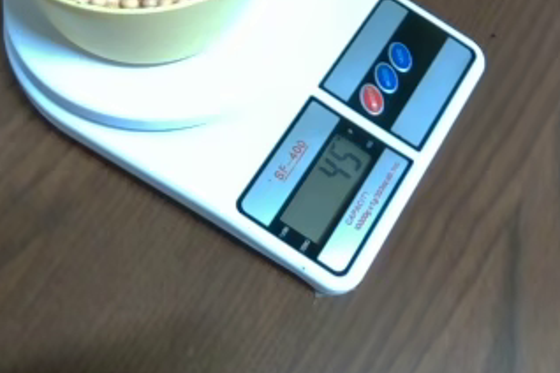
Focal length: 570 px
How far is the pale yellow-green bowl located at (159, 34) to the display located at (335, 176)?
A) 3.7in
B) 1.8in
A
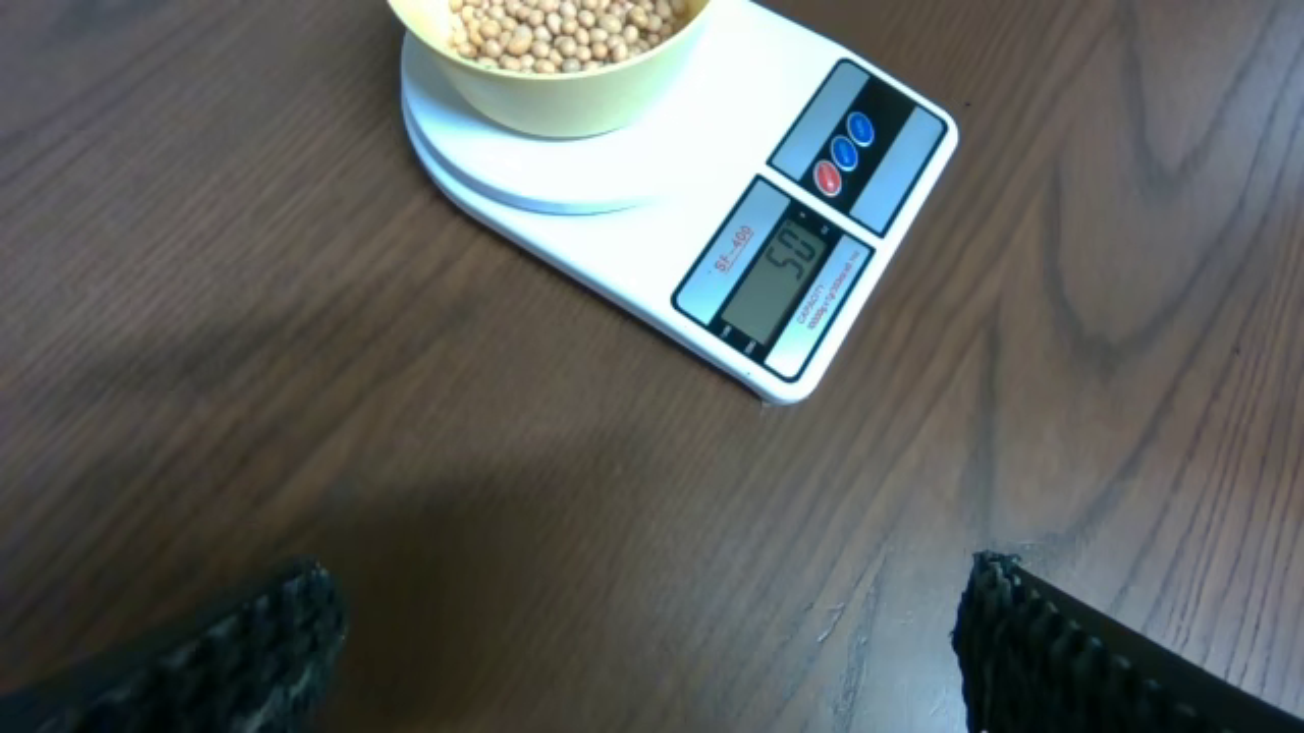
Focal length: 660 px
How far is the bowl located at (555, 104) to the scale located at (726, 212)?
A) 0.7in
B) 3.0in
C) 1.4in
B
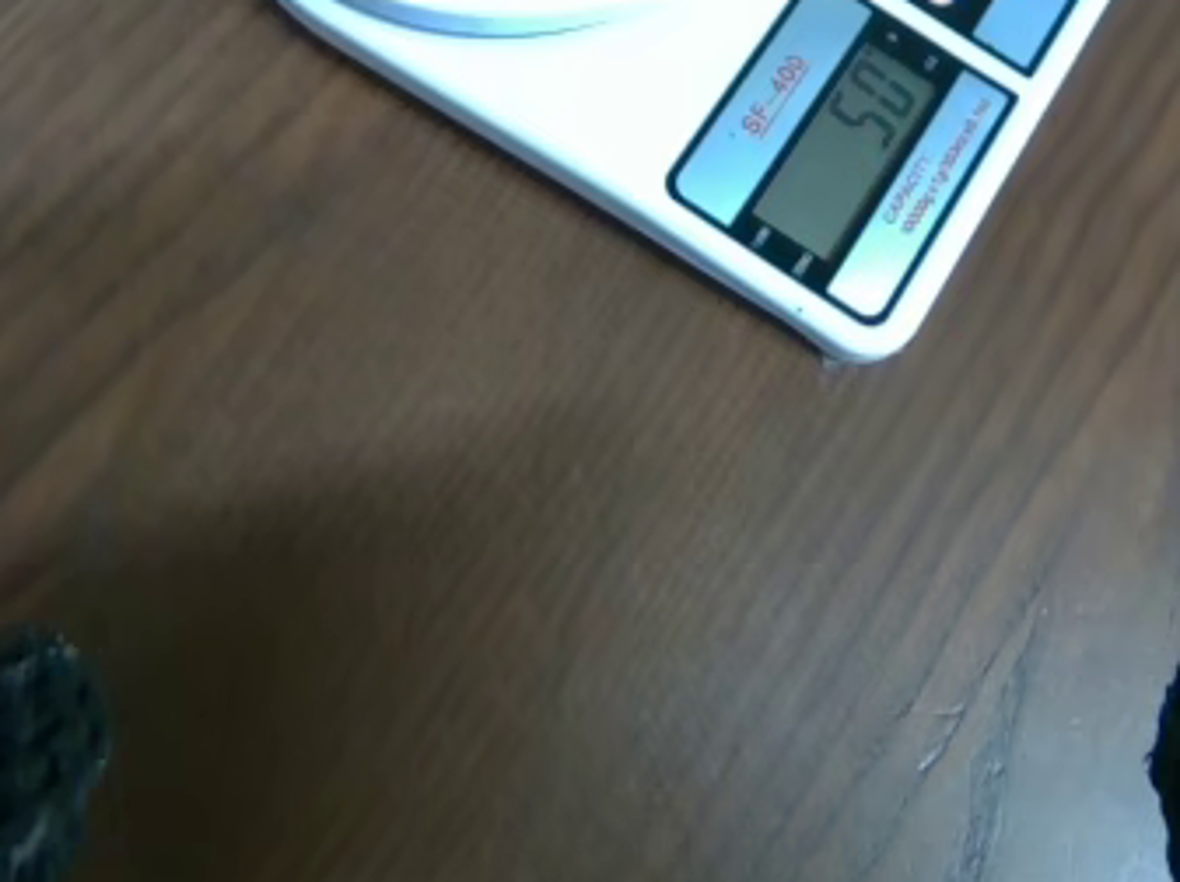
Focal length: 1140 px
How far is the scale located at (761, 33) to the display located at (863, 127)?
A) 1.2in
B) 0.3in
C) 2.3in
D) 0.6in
A
